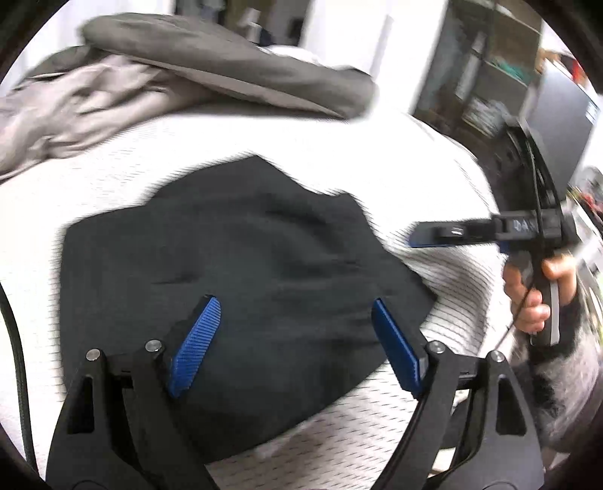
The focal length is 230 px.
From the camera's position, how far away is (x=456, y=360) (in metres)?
0.063

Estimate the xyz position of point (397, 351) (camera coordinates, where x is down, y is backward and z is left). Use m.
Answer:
(0.044, -0.083, -0.042)

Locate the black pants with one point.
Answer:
(241, 279)

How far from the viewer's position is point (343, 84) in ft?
1.636

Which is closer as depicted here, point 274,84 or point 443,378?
point 443,378

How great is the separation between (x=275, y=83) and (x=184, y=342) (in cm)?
54.9

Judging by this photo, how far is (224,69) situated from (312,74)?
8.25 inches

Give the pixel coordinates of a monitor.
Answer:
(557, 114)

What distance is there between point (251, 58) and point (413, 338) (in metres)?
0.594

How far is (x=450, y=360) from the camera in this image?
6.4cm

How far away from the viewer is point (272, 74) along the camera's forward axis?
0.435 meters

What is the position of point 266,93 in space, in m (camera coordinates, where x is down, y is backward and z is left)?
(-0.347, -0.457, 0.066)

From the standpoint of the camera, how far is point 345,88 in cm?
50.3

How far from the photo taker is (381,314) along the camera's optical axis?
102mm

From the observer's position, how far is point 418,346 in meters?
0.074

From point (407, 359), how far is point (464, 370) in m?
0.025

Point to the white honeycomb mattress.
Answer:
[339,161]

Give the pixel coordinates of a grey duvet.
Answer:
(188, 71)

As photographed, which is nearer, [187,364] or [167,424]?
[167,424]

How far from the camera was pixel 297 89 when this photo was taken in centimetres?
46.5
